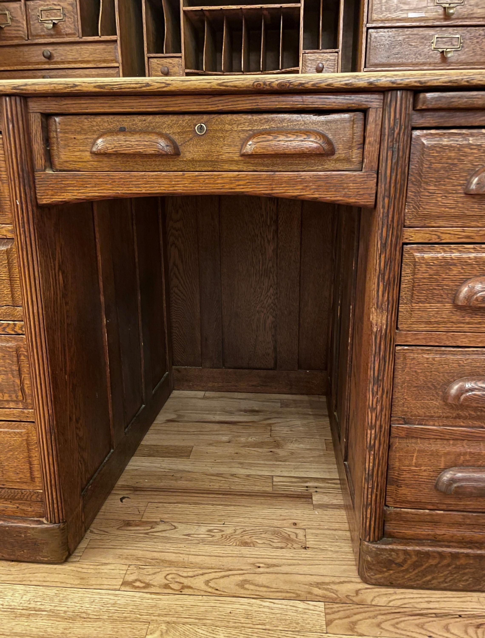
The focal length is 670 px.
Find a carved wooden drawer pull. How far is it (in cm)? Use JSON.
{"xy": [288, 143], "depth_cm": 99.2}
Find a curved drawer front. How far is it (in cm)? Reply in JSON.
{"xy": [207, 141], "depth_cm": 101.0}
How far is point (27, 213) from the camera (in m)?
1.04
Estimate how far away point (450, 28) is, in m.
1.49
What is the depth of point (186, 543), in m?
1.22
